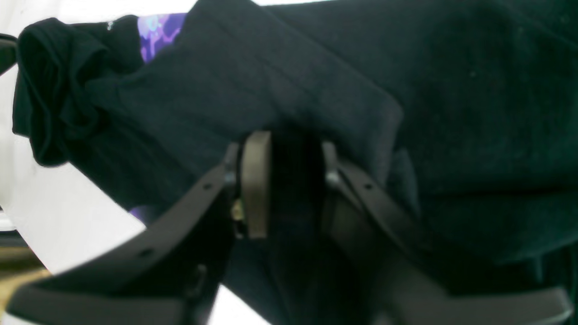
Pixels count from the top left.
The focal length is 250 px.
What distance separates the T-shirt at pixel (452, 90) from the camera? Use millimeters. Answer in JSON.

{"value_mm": 99}

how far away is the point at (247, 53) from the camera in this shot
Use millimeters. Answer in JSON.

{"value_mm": 126}

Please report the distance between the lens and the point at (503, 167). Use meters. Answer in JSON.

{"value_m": 0.093}

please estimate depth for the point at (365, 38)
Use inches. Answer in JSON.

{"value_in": 4.4}

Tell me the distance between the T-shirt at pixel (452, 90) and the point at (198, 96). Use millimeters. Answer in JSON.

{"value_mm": 122}

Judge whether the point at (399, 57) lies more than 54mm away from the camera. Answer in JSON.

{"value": true}

